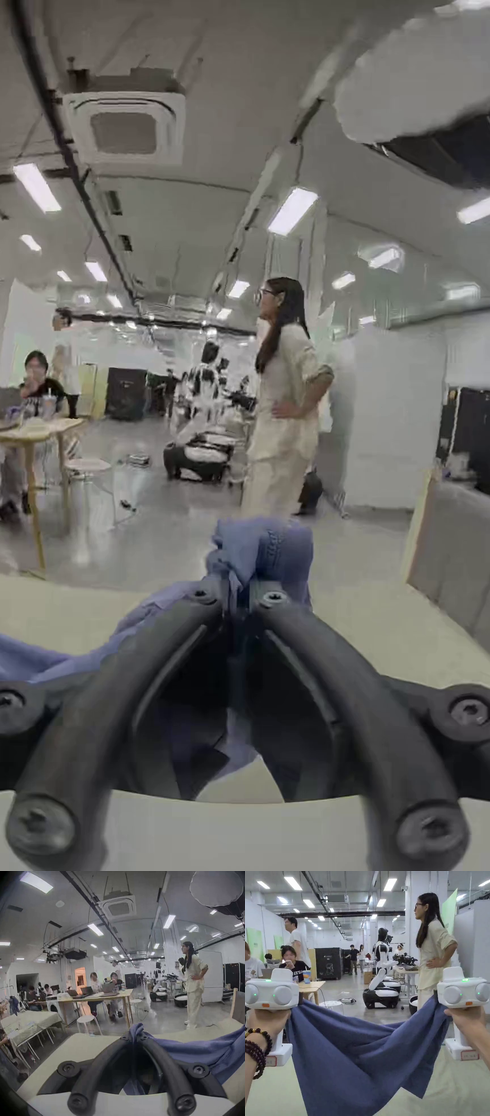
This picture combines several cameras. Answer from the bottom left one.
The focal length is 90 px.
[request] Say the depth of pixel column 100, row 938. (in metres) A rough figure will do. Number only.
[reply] 5.9
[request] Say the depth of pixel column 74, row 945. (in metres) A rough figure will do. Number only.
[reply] 5.6
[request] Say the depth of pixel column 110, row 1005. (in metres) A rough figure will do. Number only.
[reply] 2.3
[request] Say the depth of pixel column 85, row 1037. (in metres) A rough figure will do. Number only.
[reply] 0.9
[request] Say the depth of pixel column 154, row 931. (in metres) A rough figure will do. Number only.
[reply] 5.1
